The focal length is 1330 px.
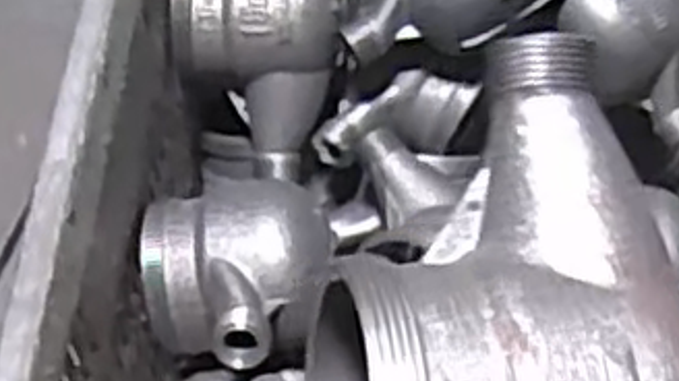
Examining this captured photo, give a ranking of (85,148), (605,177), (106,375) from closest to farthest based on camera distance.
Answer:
(605,177) → (85,148) → (106,375)

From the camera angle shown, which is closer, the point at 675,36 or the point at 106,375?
the point at 106,375

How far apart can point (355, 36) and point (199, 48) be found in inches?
3.07

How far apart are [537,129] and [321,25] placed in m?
0.38

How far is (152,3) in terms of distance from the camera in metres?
0.62

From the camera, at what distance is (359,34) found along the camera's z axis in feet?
2.16

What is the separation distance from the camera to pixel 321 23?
0.66 m

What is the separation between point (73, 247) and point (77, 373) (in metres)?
0.06

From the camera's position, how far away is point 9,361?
0.49 metres

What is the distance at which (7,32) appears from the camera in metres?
0.88

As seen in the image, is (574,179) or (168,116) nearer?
(574,179)

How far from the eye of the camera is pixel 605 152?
29.5 centimetres

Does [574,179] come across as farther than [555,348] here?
Yes

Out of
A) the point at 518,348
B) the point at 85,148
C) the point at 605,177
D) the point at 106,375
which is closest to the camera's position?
the point at 518,348

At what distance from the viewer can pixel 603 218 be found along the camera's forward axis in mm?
288

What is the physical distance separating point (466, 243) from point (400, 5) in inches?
14.62

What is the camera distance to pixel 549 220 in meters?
0.29

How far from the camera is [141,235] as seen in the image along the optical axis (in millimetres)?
623

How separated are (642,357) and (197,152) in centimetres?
49.3

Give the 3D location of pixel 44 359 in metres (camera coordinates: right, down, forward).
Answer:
(-0.113, 0.065, 0.508)

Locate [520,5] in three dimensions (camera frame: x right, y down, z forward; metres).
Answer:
(0.087, -0.089, 0.643)

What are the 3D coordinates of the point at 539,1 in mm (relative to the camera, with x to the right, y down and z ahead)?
(99, -94, 659)

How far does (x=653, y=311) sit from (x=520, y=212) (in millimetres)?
36
